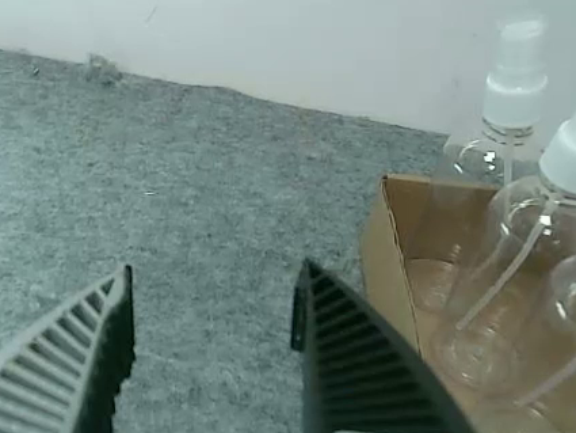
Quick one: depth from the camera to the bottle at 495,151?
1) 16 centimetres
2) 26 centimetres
2) 26 centimetres
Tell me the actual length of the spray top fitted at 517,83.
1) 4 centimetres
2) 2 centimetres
1) 4 centimetres
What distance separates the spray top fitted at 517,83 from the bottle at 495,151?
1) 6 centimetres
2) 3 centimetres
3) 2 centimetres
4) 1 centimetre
2) 3 centimetres
